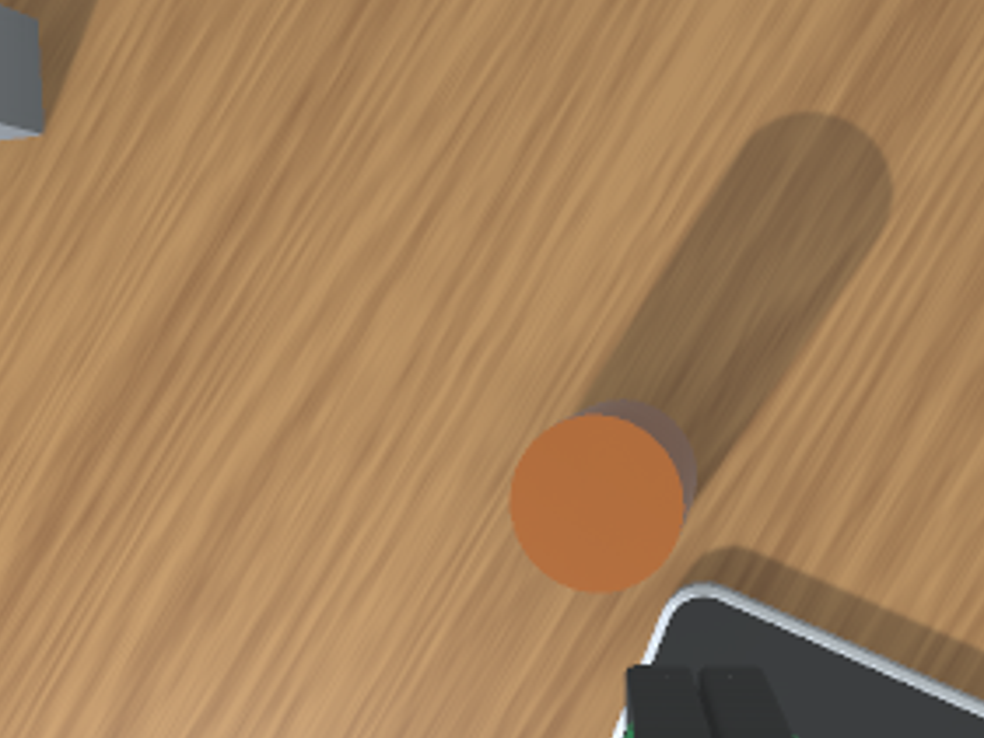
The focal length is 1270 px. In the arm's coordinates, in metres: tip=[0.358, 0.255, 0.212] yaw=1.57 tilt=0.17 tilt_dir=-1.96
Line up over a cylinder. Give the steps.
Cylinder: pixel (604, 494)
Where the gripper would land: (729, 514)
Error right in the image ≈ -0.024 m
Error up in the image ≈ 0.011 m
Image right, in the arm's axes = (cos(yaw), sin(yaw)) = (cos(1.57), sin(1.57)) = (0.001, 1.000)
Image up, in the arm's axes = (-sin(yaw), cos(yaw)) = (-1.000, 0.001)
Move = error right × image right + error up × image up = -0.024 × (0.001, 1.000) + 0.011 × (-1.000, 0.001) = (-0.011, -0.024) m
Goal = tip + move = (0.358, 0.255) + (-0.011, -0.024) = (0.347, 0.231) m
Length of the move = √((-0.011)² + (-0.024)²) = 0.026 m
Lined up to begin with (within 0.02 m)? 0.026 ≥ 0.02, so no
